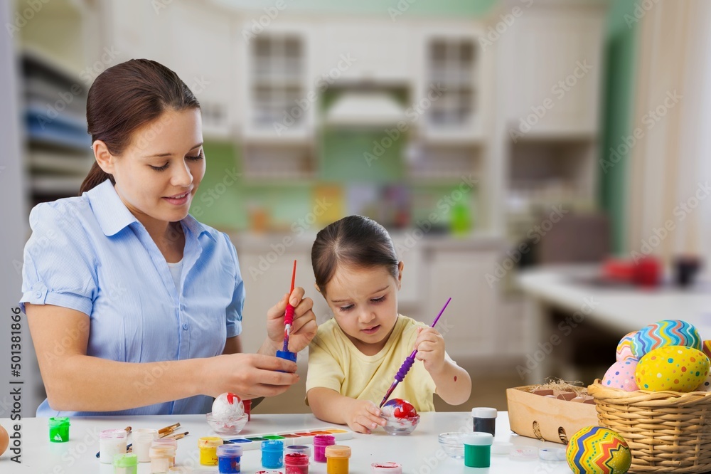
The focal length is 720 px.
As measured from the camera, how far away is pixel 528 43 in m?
4.96

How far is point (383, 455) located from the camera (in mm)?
1007

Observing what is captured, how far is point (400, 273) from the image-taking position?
1.34 metres

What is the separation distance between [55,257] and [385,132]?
4.21m

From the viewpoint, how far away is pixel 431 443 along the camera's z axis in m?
1.07

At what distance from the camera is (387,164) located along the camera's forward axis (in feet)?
17.7

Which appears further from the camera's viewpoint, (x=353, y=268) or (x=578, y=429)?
(x=353, y=268)

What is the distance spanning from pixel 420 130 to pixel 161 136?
4.01 meters

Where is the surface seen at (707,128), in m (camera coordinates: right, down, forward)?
(2.10, -0.65, 4.27)

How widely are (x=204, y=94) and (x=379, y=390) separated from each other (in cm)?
377

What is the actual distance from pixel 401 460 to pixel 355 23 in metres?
4.37

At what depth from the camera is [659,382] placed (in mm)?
908

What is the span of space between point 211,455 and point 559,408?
0.51 m

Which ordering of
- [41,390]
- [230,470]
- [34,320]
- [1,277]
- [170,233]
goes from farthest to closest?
[41,390]
[1,277]
[170,233]
[34,320]
[230,470]

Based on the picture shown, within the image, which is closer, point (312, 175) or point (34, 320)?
point (34, 320)

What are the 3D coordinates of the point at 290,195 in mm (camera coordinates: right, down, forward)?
(-485, -310, 5332)

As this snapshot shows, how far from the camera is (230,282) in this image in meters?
1.40

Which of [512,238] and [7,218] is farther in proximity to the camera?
[512,238]

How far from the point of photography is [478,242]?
486 cm

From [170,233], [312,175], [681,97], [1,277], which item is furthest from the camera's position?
[312,175]

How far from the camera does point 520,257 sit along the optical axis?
493 cm

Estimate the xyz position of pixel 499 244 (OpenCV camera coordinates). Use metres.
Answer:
(0.98, 0.05, 4.89)

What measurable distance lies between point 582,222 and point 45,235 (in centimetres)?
340
